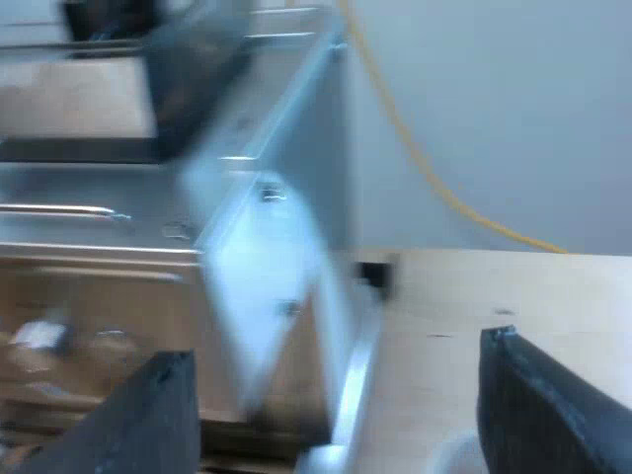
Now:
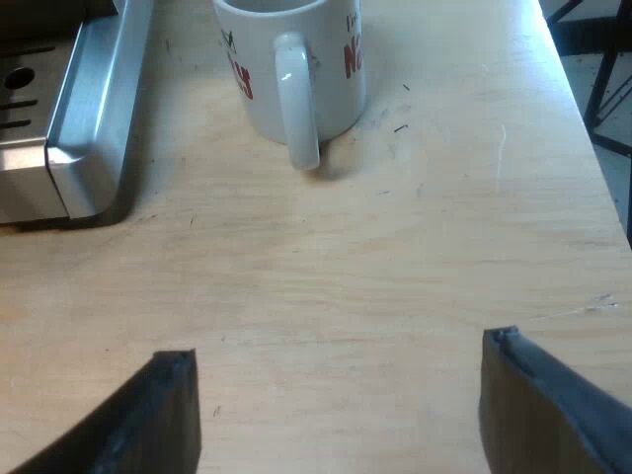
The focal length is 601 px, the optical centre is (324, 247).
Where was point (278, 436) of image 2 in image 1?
out of view
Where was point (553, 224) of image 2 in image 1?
out of view
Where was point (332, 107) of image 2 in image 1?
out of view
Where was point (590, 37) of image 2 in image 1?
out of view
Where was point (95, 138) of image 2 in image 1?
out of view
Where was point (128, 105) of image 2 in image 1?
out of view
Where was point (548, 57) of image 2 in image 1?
out of view
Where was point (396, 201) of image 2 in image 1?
out of view
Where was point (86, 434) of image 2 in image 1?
on the gripper
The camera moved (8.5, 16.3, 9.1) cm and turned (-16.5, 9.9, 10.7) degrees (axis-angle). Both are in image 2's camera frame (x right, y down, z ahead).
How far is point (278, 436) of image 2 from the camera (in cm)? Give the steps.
Same point in image 1: out of view, so can't triangulate
Depth by eye ≈ 27.7 cm
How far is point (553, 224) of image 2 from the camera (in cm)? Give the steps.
Same point in image 1: out of view, so can't triangulate
Depth by eye ≈ 32.4 cm
